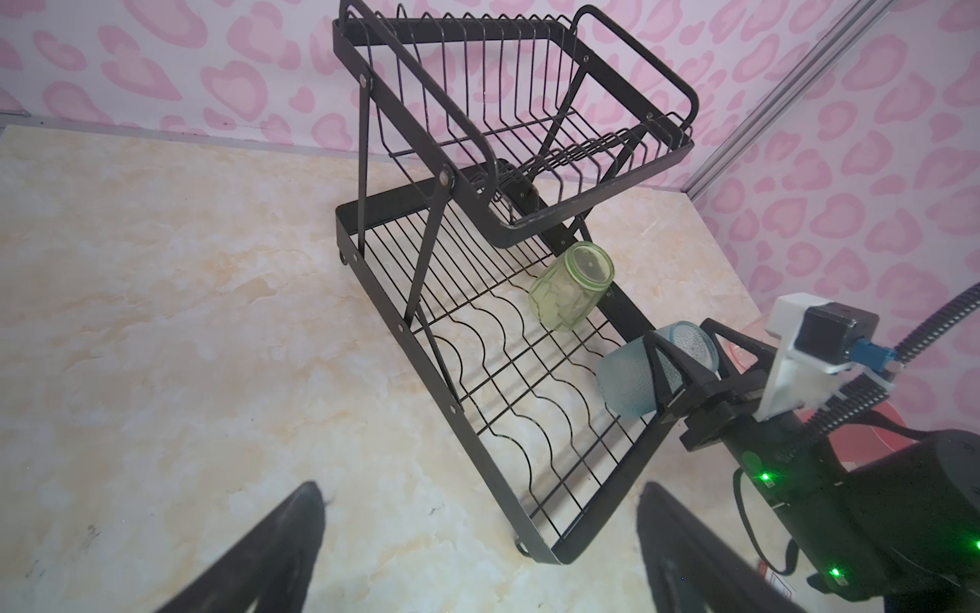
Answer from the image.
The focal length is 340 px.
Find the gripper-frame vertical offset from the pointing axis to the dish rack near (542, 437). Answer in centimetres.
22.3 cm down

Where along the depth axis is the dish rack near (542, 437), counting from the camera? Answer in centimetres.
40.3 cm

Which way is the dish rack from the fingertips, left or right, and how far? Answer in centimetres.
7.5 cm right

